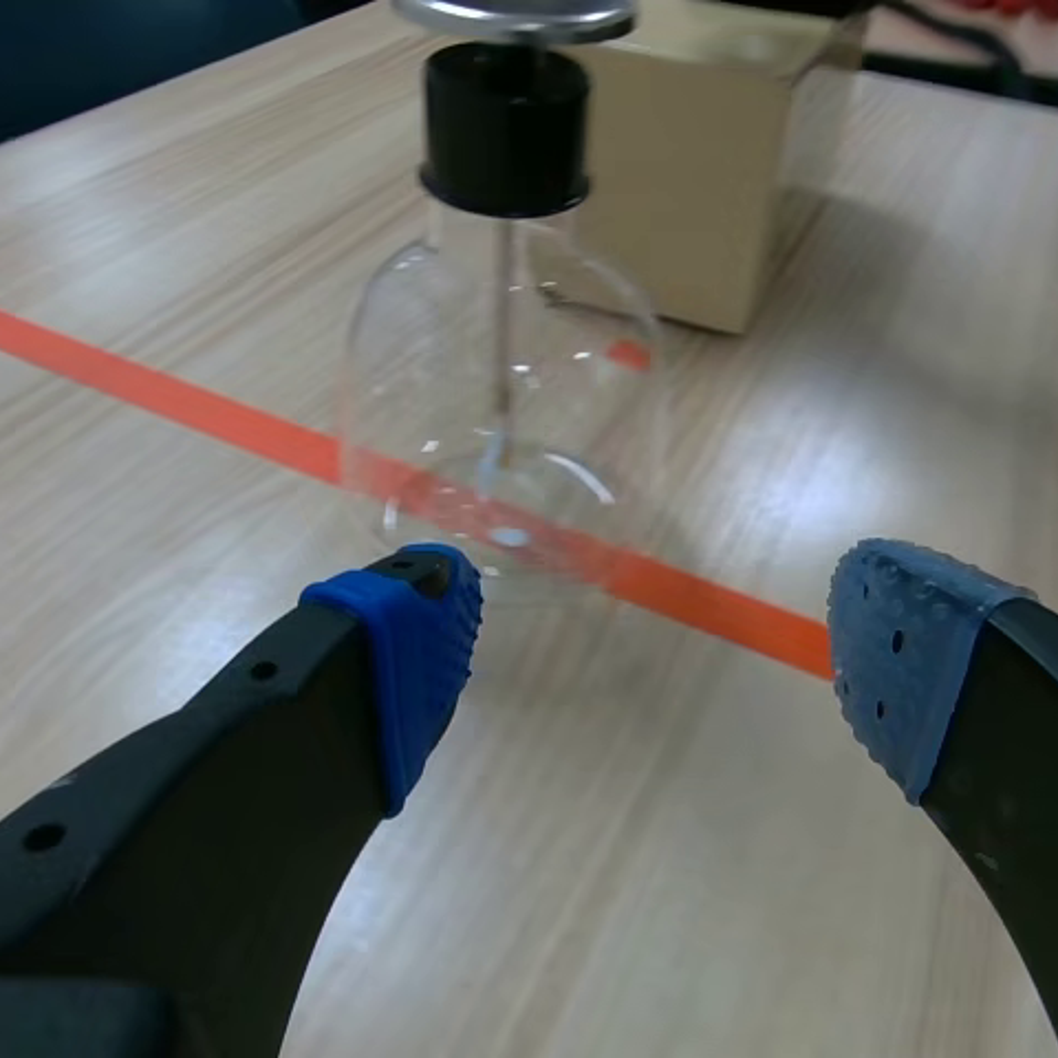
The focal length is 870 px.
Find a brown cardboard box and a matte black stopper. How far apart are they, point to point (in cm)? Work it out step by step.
Brown cardboard box: at (704, 93), depth ≈ 30.6 cm
Matte black stopper: at (503, 104), depth ≈ 17.2 cm
Gap across the image ≈ 9.3 cm
Depth gap = 30.6 − 17.2 = 13.4 cm
Total distance = √(gap across the image² + depth gap²) = √(9.3² + 13.4²) = 16.3 cm
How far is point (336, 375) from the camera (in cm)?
33.9
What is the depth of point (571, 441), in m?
0.22
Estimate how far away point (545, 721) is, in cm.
23.4
